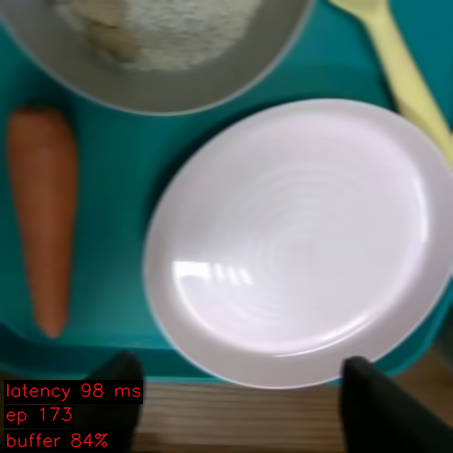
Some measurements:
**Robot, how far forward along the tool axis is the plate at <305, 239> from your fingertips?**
147 millimeters.

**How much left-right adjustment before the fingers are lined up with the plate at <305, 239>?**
Right: 38 millimeters.

